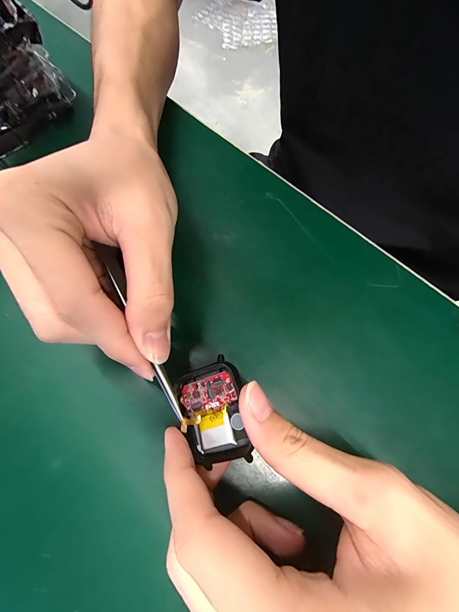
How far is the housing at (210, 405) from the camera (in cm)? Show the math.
Opposite edges: (218, 354), (238, 458)
True span ≈ 5.3 cm
Span in pixels = √((238 - 218)² + (458 - 354)²) = 106 px
Focal length ≈ 270 px
Depth = focal length × true span / span in pixels = 270 × 5.3 / 106 = 13.5 cm
